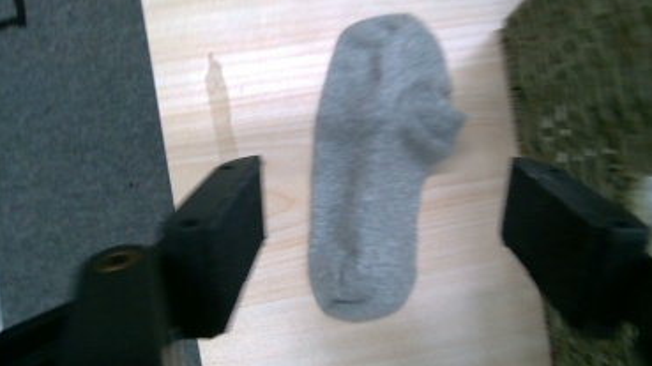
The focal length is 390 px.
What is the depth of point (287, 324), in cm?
19.5
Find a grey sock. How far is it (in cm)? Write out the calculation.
Position in the image: (379, 160)
Edge pixels: (335, 317), (416, 19)
Apparent size = √((416 − 335)² + (317 − 19)²) = 309 px
True size ≈ 15.8 cm
Distance from the camera = focal length × true size / apparent size = 390 × 15.8 / 309 = 19.9 cm
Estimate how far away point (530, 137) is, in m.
0.188
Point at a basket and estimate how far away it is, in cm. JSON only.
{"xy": [622, 78], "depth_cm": 12.6}
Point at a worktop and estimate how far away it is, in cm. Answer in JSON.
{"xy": [251, 62], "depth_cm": 19.8}
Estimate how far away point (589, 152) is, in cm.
14.8
